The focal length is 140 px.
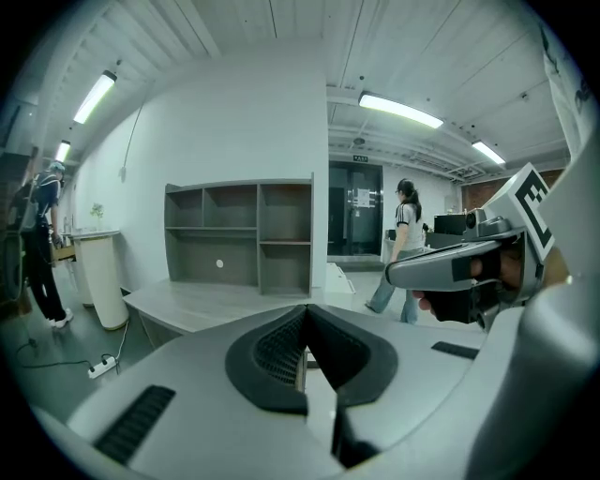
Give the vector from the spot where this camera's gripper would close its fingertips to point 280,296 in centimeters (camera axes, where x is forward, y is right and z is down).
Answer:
(56.0, -11.3, 24.0)

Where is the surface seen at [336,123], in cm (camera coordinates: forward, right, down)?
(206.9, 60.7, -204.0)

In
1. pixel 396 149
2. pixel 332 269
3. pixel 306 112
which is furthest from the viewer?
pixel 396 149

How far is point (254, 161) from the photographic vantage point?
0.725 metres

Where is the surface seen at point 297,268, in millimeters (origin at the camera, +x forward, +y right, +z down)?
(777, -23, 171)

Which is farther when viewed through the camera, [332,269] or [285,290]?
[332,269]

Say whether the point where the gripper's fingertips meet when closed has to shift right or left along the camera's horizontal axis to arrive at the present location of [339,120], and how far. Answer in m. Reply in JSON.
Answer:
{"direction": "right", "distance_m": 0.649}

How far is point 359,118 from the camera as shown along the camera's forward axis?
1.873 meters

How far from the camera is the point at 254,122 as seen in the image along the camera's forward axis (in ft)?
2.276

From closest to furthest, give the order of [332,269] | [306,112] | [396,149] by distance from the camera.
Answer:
1. [306,112]
2. [332,269]
3. [396,149]

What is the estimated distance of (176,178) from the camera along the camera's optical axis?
2.380ft

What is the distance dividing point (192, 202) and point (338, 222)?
3288mm

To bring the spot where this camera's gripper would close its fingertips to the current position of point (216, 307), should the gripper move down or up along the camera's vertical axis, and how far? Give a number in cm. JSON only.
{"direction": "down", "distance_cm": 24.8}

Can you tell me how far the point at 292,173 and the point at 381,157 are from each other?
345.9 cm

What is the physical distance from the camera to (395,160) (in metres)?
3.020

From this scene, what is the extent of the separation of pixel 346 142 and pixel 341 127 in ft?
2.568

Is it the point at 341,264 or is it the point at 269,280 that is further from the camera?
the point at 341,264

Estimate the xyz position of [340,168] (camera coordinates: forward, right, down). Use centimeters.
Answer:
(341.1, 101.7, -182.7)

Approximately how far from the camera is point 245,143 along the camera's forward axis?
711mm

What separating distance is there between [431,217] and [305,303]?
4880 millimetres

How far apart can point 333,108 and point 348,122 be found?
0.430m

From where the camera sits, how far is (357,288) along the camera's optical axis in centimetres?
238.0

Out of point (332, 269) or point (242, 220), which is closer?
point (242, 220)

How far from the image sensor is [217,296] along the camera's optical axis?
0.608 meters

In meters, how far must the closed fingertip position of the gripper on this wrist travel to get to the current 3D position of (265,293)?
0.654

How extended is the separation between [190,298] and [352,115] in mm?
3000

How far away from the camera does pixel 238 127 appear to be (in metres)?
0.697
